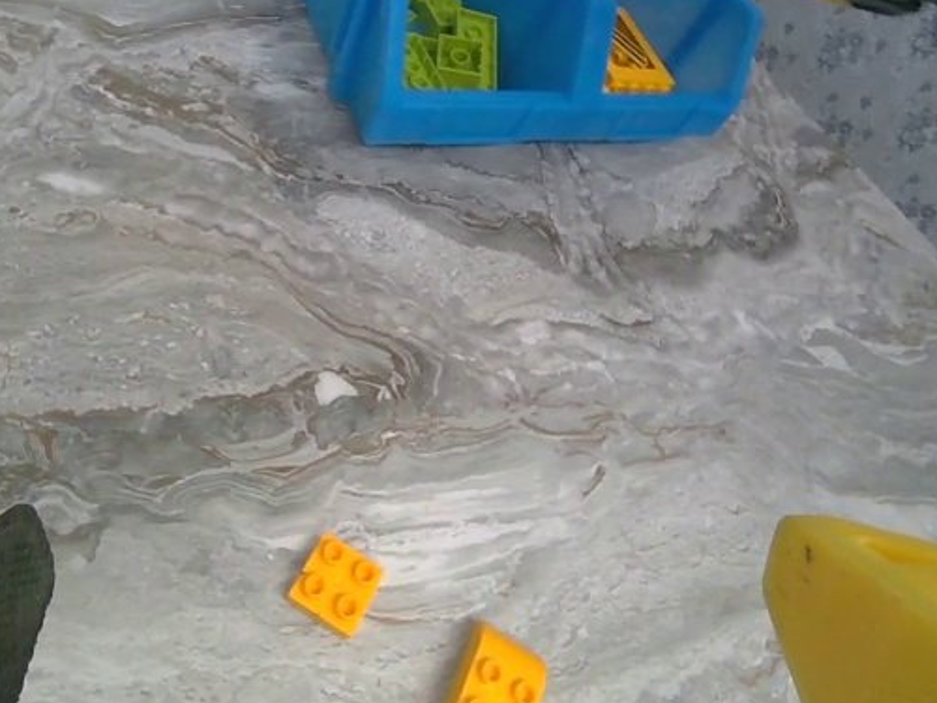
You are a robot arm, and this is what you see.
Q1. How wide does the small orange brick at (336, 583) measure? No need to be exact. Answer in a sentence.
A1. That'd be about 3 cm.

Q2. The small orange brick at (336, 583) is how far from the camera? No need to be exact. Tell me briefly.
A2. Close to 31 cm.

